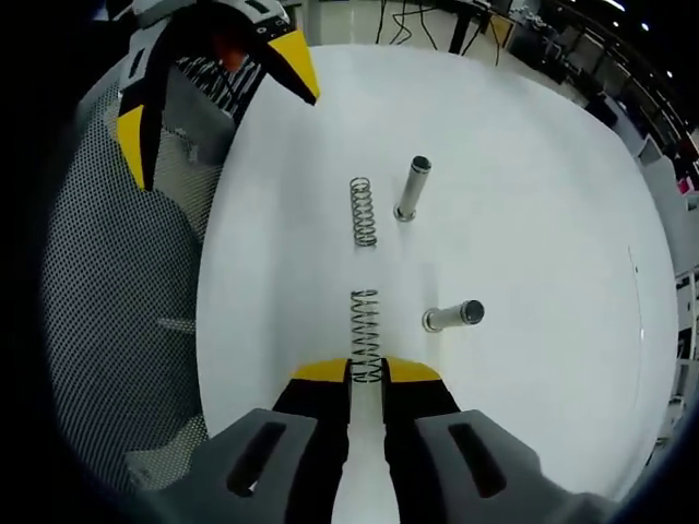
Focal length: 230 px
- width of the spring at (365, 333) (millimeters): 17
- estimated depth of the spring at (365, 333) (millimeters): 145
